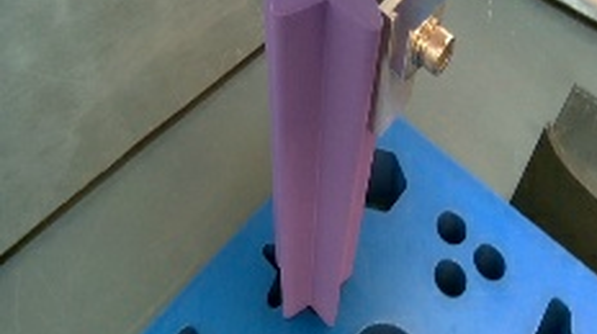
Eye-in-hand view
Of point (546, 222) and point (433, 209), point (433, 209) is higher.
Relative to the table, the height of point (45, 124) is 4.1 cm.
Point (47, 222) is 0.0 cm above the table.
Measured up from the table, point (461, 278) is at 4.4 cm.
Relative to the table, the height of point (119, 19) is 6.2 cm.
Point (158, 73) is 2.8 cm above the table.
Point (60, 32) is 7.1 cm above the table.
